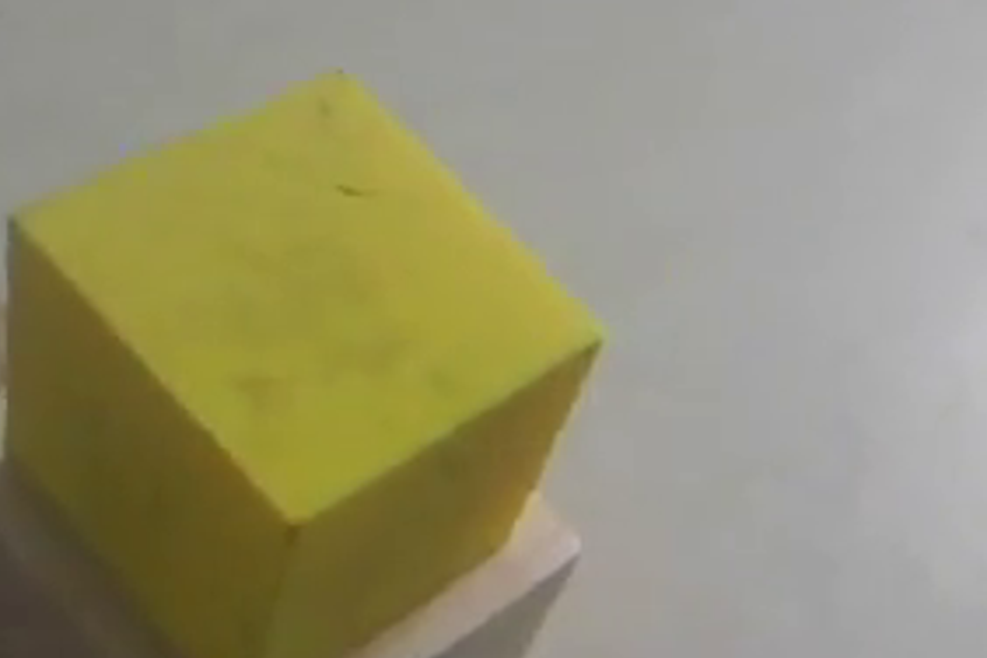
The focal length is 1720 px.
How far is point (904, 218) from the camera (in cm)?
48.3
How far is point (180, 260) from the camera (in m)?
0.236
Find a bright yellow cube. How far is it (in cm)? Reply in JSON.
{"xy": [299, 372], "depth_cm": 23.2}
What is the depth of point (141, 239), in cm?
23.6
